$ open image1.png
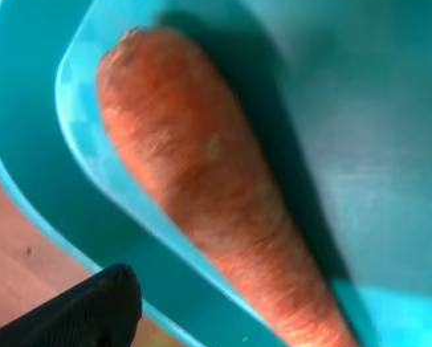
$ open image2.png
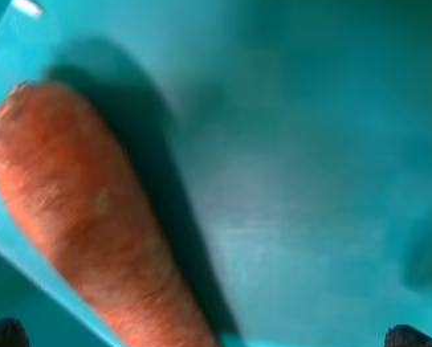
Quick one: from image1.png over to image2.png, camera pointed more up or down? up
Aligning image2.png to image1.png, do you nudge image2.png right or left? right
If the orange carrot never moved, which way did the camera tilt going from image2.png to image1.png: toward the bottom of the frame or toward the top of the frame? toward the bottom of the frame
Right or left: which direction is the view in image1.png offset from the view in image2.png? left
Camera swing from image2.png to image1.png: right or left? left
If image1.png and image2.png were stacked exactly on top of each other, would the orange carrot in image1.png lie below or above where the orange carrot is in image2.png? above
